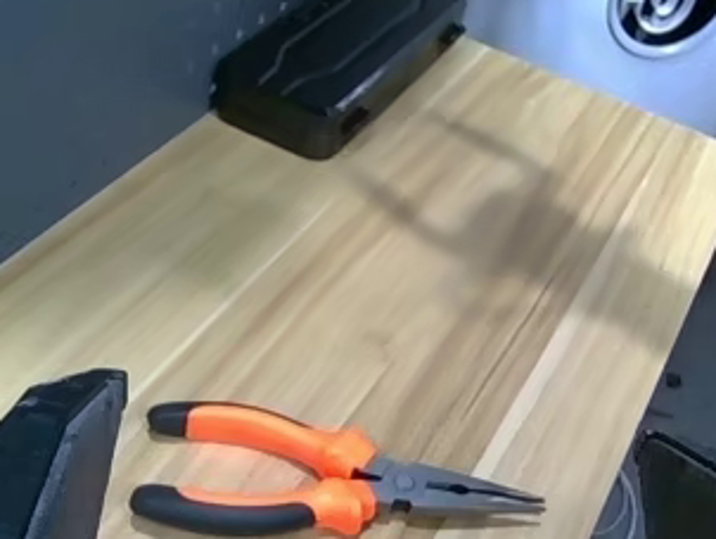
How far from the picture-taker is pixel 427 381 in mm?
439

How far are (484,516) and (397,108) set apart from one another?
1.030ft

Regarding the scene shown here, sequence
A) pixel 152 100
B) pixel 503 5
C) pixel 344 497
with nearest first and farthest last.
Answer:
pixel 344 497
pixel 152 100
pixel 503 5

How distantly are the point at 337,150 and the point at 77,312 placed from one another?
193 mm

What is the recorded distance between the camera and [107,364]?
0.407 metres

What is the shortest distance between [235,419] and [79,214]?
15.1cm

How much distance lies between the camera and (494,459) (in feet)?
1.320

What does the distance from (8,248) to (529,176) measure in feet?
1.014

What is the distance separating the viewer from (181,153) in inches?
20.58

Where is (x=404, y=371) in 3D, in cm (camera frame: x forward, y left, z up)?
(44.2, -2.1, -4.9)

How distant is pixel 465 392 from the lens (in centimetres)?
43.4

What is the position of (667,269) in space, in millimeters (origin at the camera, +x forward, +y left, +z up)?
(519, -166, -1)

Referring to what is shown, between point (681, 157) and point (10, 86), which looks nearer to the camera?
point (10, 86)

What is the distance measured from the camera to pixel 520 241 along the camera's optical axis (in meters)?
0.531

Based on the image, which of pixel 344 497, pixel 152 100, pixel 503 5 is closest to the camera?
pixel 344 497

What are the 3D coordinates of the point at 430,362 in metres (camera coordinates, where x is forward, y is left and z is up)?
(0.449, -0.033, -0.045)

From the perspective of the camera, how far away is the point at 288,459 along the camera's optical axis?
1.273 feet

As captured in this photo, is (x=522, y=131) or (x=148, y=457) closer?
(x=148, y=457)

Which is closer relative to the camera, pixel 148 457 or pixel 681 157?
pixel 148 457

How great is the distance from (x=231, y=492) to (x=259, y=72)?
27.1 centimetres

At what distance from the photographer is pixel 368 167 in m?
0.565

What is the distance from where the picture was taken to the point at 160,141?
0.517 m

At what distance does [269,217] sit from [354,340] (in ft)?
0.303
